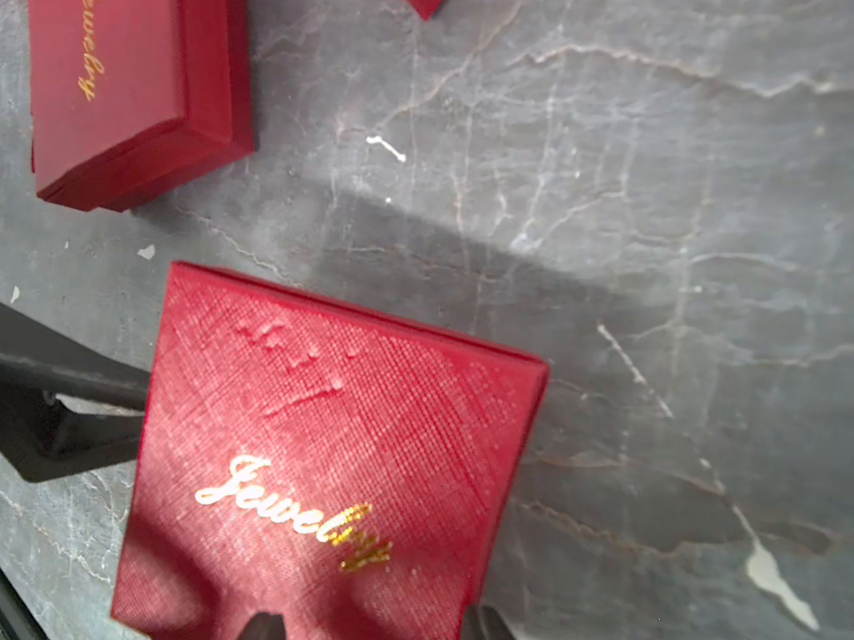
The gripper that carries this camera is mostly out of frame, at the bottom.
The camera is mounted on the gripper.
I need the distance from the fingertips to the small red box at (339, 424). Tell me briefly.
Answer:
Distance is 1.5 inches.
